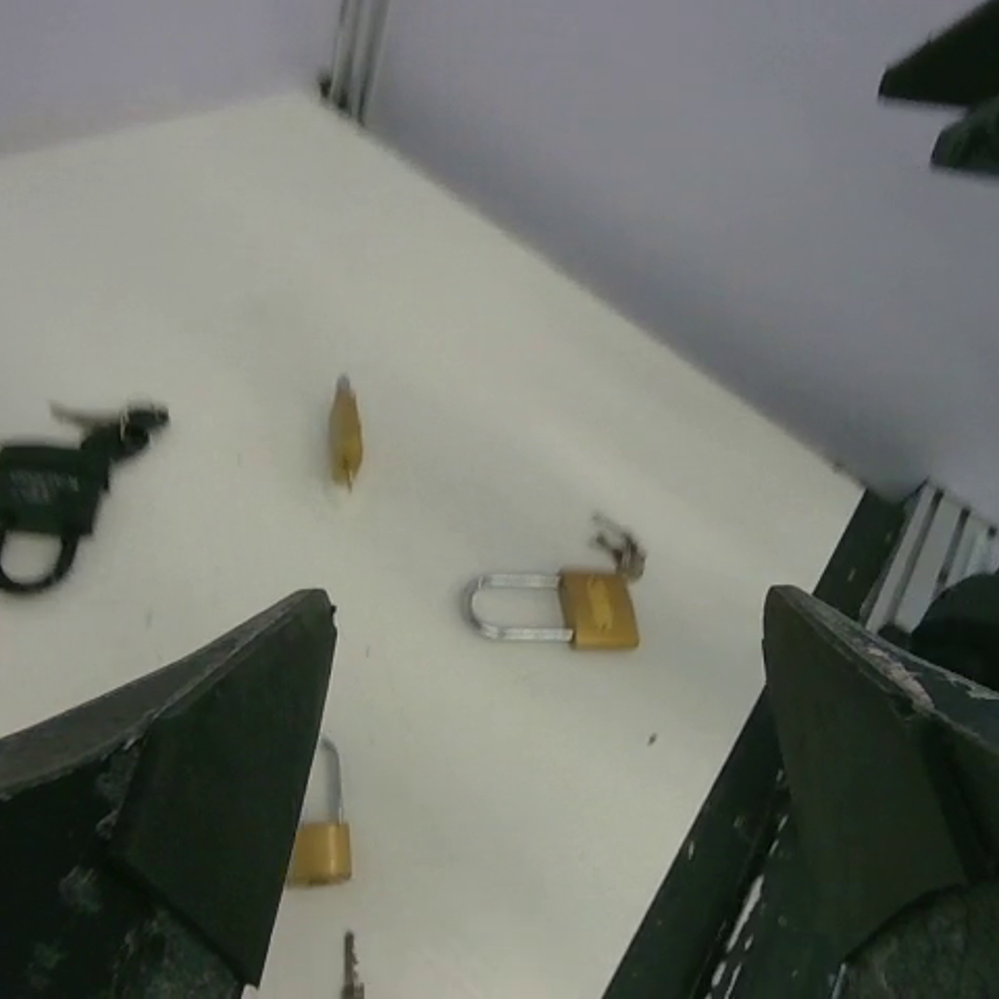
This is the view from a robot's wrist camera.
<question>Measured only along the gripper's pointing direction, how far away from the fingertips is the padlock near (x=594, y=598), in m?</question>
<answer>~0.208 m</answer>
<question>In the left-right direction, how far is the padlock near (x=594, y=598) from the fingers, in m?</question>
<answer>Right 0.027 m</answer>
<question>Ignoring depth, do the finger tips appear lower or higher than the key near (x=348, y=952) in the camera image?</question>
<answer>Higher</answer>
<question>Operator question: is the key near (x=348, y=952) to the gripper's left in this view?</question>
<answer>Yes</answer>
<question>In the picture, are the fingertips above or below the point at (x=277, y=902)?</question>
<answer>Above</answer>
